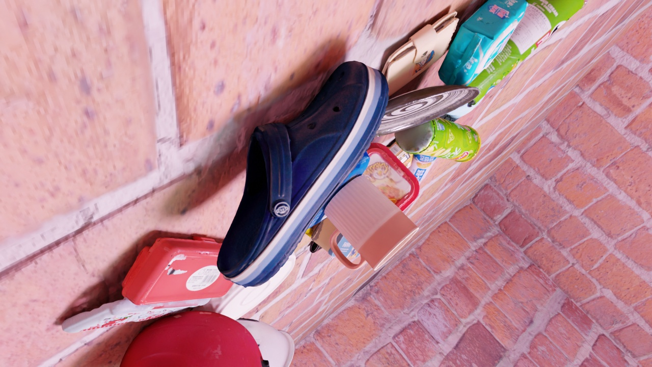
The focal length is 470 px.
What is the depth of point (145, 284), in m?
0.529
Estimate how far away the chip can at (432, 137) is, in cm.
81.6
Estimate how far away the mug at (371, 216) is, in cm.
64.9
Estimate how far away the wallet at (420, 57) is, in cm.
57.4
